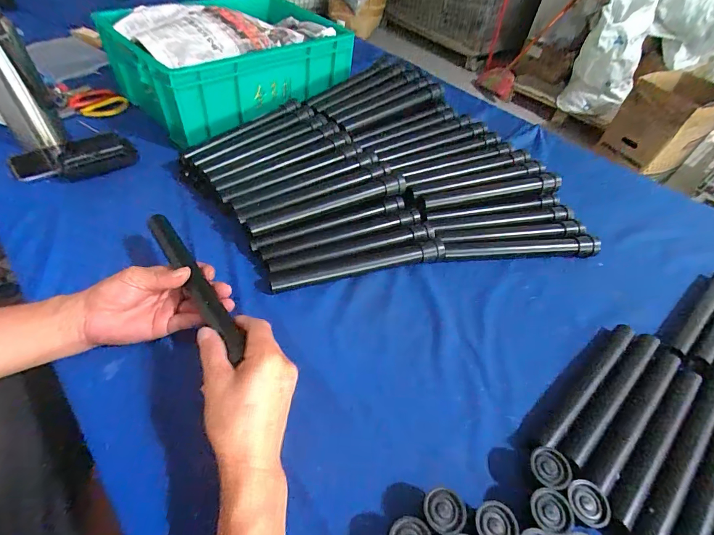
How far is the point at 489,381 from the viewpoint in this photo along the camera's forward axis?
43.3 centimetres

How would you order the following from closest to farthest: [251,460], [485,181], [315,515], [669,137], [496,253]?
[251,460]
[315,515]
[496,253]
[485,181]
[669,137]

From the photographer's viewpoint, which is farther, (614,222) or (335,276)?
(614,222)

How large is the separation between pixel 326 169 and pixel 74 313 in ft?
1.240

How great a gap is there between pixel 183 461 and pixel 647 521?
1.424 ft

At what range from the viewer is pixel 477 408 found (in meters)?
0.408

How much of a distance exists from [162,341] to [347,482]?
25.2 centimetres

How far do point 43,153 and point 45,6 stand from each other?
34.38 inches

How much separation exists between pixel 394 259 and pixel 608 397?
294 mm

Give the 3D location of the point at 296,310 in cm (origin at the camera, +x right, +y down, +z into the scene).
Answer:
(-7.6, 5.5, 46.4)

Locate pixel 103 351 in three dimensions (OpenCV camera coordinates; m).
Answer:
(-0.274, 0.090, 0.397)

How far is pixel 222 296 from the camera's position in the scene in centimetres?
40.3

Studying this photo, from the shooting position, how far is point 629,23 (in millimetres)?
1865

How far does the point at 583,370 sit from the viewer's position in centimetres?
43.3

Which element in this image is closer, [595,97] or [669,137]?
[669,137]

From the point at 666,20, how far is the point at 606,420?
2.646 m

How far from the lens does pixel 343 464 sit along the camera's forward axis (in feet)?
1.171

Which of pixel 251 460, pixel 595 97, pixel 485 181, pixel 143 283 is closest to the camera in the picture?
pixel 251 460

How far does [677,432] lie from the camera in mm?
384

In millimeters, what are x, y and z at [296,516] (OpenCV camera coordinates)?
(-54, 222, 328)

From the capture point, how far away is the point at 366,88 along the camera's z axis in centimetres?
73.6

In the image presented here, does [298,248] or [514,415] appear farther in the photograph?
[298,248]

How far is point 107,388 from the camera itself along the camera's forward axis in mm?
386
